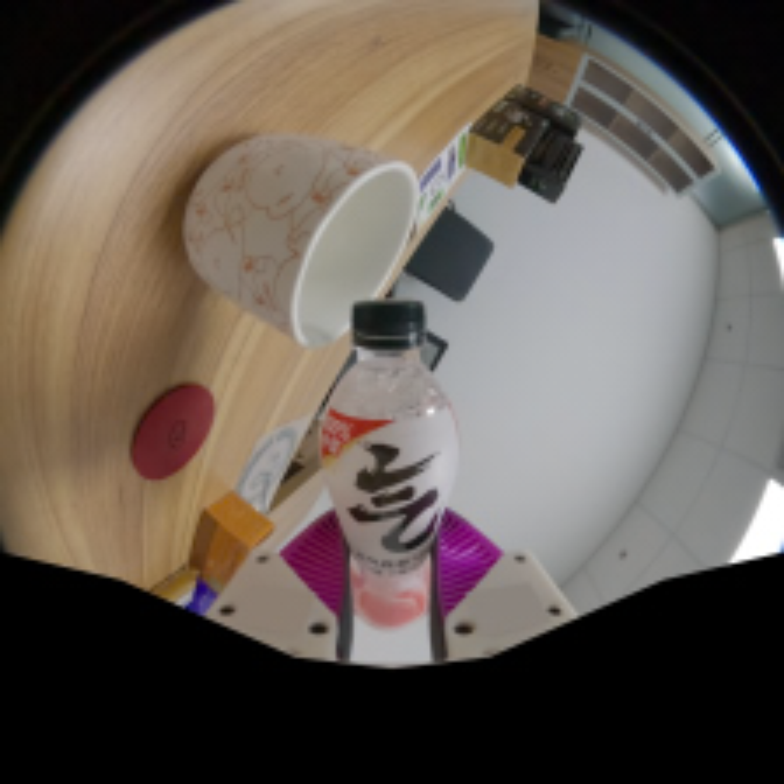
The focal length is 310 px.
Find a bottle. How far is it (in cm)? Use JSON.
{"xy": [386, 435], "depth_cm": 8.7}
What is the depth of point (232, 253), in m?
0.089
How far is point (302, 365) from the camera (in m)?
0.369
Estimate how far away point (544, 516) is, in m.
1.617
